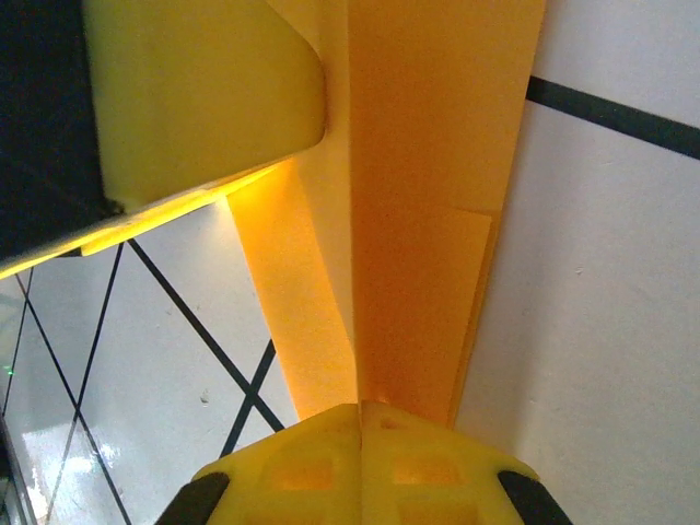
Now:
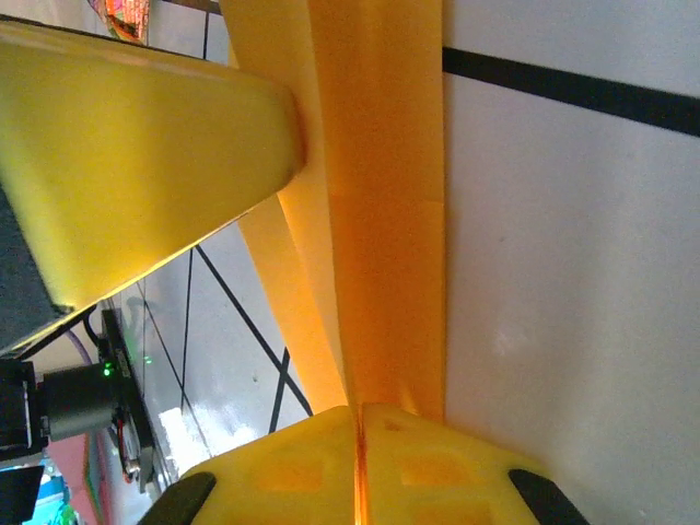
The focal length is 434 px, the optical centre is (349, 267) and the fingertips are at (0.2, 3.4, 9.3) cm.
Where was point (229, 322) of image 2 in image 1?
[171, 333]
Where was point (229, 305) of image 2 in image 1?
[174, 314]
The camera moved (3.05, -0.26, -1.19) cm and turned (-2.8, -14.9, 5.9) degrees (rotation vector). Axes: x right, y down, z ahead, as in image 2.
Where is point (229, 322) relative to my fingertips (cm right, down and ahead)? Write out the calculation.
Match in image 1: (171, 333)
Lens distortion: small
Corrected for the turn = (171, 333) rotated by (2.8, 14.9, -5.9) degrees = (299, 319)
Disparity in x = 299 - 229 = 70 px
Pixels from centre = 299 - 349 = -50 px
Depth = (focal length · move right - pixels from centre · move ahead) / disparity = (434 · 3.05 - (-50) · (-1.19)) / 70 = (1323.7 - 59.5) / 70 = 1264.2 / 70 = 18.1 cm
Right of the camera = (x - centre x) · depth / focal length = (229 - 349) · 18.1 / 434 = -5.0 cm
Down from the camera = (y - centre y) · depth / focal length = (322 - 267) · 18.1 / 434 = 2.3 cm
Offset = (right, down, depth) - fingertips = (-5.0, 2.3, 18.1) - (0.2, 3.4, 9.3) = (-5.2, -1.1, 8.8) cm
Would closing now pinch that exact spot? no
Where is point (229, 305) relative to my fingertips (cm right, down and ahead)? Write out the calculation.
Match in image 1: (174, 314)
Lens distortion: small
Corrected for the turn = (174, 314) rotated by (2.8, 14.9, -5.9) degrees = (300, 301)
Disparity in x = 300 - 229 = 71 px
Pixels from centre = 300 - 349 = -49 px
Depth = (focal length · move right - pixels from centre · move ahead) / disparity = (434 · 3.05 - (-49) · (-1.19)) / 71 = (1323.7 - 58.31) / 71 = 1265.39 / 71 = 17.8 cm
Right of the camera = (x - centre x) · depth / focal length = (229 - 349) · 17.8 / 434 = -4.9 cm
Down from the camera = (y - centre y) · depth / focal length = (305 - 267) · 17.8 / 434 = 1.6 cm
Offset = (right, down, depth) - fingertips = (-4.9, 1.6, 17.8) - (0.2, 3.4, 9.3) = (-5.1, -1.8, 8.5) cm
Would closing now pinch that exact spot? no
